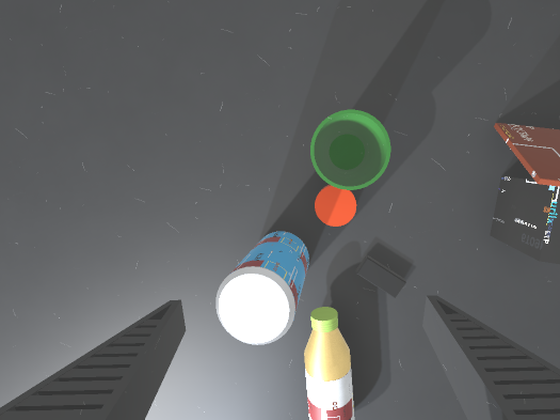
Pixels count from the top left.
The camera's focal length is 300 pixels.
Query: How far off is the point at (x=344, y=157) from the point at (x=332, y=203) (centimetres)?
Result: about 5 cm
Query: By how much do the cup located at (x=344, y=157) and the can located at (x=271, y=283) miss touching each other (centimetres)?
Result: about 8 cm
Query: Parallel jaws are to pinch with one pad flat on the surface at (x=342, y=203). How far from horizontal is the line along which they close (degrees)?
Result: about 90°
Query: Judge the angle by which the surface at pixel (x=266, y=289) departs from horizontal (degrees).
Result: about 0°
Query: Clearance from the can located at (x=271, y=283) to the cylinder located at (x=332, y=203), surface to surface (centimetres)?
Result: about 4 cm
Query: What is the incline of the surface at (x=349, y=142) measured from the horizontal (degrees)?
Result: about 0°
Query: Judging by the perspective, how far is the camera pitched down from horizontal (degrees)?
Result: about 75°
